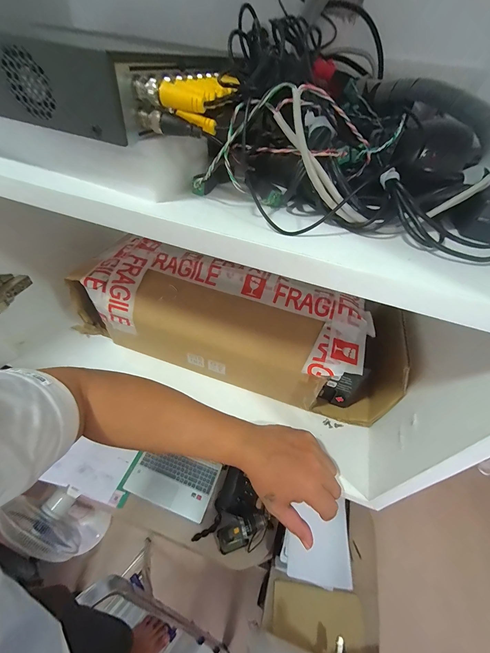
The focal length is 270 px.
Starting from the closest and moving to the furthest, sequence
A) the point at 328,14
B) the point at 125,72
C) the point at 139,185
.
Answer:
1. the point at 125,72
2. the point at 139,185
3. the point at 328,14

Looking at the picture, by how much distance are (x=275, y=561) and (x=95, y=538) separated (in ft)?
4.11

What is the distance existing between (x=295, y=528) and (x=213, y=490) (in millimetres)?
943

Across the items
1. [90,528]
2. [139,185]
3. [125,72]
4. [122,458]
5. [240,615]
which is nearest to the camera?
[125,72]

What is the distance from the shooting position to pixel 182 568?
1.51m

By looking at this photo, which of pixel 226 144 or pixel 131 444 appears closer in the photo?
pixel 226 144

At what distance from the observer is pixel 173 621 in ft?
3.18

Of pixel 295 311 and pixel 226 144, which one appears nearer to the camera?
pixel 226 144

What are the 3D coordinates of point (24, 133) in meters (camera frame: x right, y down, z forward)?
(-0.165, -0.145, 0.200)

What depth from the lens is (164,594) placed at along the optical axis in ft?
4.75

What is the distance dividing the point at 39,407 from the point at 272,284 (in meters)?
0.31

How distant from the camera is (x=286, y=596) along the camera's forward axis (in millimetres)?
983

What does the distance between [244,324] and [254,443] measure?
15.6 centimetres

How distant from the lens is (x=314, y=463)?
31.7 centimetres

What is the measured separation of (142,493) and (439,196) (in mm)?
1336

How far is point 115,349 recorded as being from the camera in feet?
1.57

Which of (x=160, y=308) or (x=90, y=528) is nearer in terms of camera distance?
(x=160, y=308)

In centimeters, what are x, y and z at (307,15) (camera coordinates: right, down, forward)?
(6.8, -33.8, 29.0)

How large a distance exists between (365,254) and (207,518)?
122.1cm

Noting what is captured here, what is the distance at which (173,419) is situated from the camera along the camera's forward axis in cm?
33.7

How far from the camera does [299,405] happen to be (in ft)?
1.41

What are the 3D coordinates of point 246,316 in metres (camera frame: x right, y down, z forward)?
(0.003, -0.014, 0.377)

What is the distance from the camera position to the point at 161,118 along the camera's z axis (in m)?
0.18
